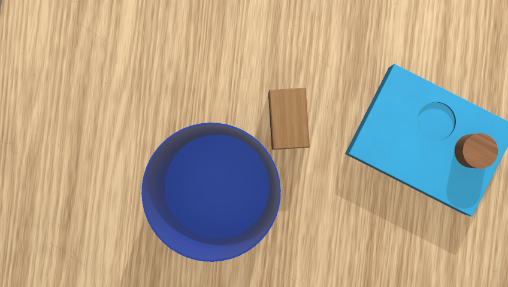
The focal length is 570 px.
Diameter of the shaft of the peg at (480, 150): 3.1 cm
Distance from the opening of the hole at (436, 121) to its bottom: 0.4 cm
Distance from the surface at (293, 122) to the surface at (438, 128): 13.6 cm
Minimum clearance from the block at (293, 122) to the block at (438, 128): 3.8 cm
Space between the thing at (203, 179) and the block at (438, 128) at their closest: 7.2 cm
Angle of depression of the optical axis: 89°
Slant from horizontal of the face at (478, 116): 0°
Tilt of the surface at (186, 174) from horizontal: 0°
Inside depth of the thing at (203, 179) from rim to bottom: 7.4 cm
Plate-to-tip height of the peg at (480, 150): 2.1 cm
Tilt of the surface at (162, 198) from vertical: 9°
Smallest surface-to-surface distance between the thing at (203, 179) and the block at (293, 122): 0.7 cm
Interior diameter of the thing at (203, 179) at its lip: 11.2 cm
